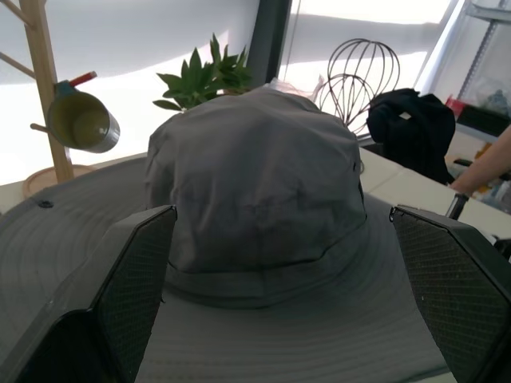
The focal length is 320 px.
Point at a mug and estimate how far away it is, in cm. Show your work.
Pixel: (80, 123)
Endpoints: (51, 105), (115, 142)
Size in pixels = √((115 − 51)² + (142 − 105)²) = 74 px
Real size ≈ 10.6 cm
Distance = focal length × real size / size in pixels = 320 × 10.6 / 74 = 45.8 cm
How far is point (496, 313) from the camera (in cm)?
6.1
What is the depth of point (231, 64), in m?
0.695
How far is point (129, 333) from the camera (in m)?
0.069
